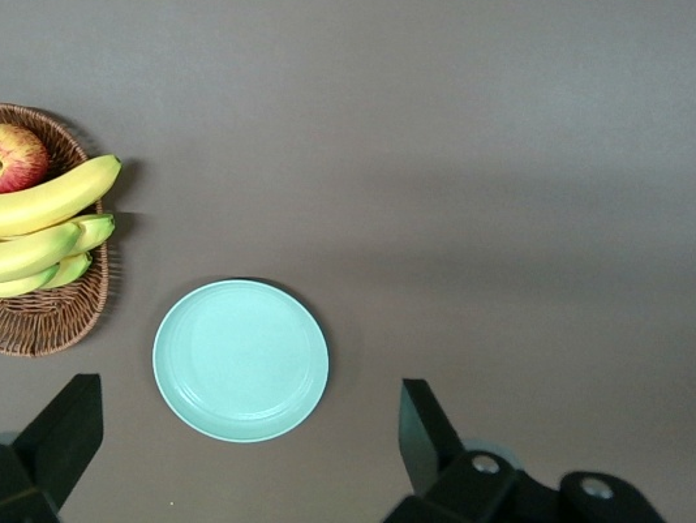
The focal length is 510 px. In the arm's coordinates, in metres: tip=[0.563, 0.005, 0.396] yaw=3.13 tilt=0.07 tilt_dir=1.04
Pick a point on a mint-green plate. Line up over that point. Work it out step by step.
Mint-green plate: pixel (241, 359)
Where the gripper would land: (287, 219)
Offset right in the picture ≈ -0.056 m
Offset up in the picture ≈ -0.166 m
Picture right, in the arm's axes = (cos(yaw), sin(yaw)) = (cos(3.13), sin(3.13)) = (-1.000, 0.012)
Picture up, in the arm's axes = (-sin(yaw), cos(yaw)) = (-0.012, -1.000)
Move = offset right × picture right + offset up × picture up = -0.056 × (-1.000, 0.012) + (-0.166) × (-0.012, -1.000) = (0.058, 0.165) m
New position = tip + move = (0.563, 0.005) + (0.058, 0.165) = (0.621, 0.170) m
Distance to move = √(0.058² + 0.165²) = 0.175 m
Lined up before the move (within 0.02 m)? 0.175 ≥ 0.02, so no
